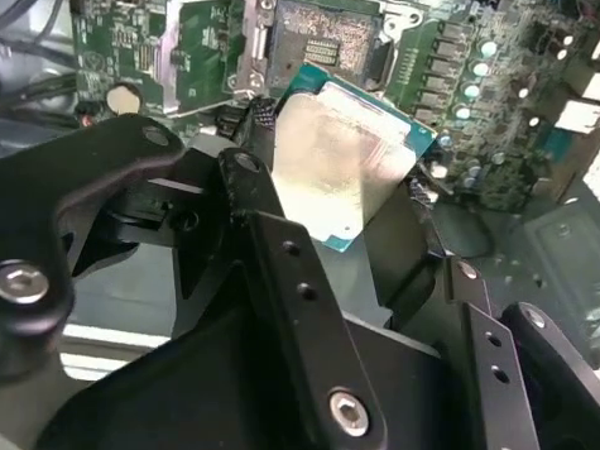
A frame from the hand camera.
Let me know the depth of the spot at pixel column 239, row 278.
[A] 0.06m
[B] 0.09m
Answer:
[B]
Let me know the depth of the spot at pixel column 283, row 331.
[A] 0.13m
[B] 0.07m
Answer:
[B]
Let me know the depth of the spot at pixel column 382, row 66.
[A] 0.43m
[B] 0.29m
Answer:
[B]
